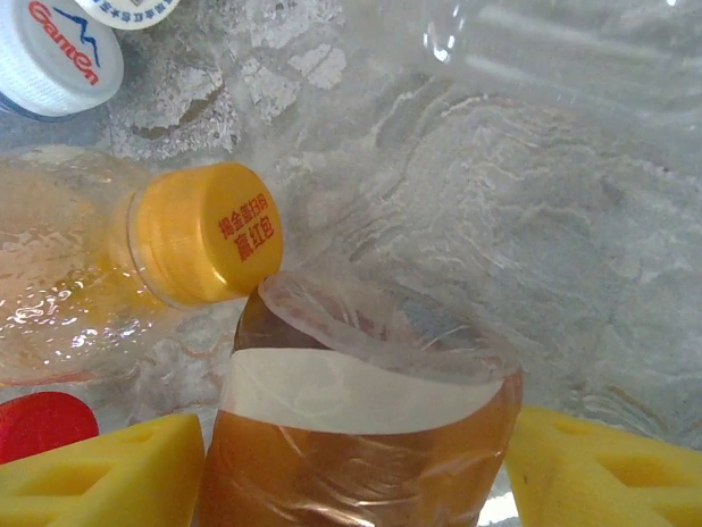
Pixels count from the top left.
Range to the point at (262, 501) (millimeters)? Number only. 65
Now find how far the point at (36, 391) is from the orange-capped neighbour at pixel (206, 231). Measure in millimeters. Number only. 148
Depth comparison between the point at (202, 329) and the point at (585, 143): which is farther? point at (202, 329)
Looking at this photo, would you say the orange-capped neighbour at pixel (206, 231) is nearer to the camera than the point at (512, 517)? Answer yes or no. Yes.
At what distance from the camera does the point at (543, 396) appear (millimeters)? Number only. 105
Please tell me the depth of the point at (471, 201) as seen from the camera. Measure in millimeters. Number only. 108
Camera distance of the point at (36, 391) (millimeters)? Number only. 177
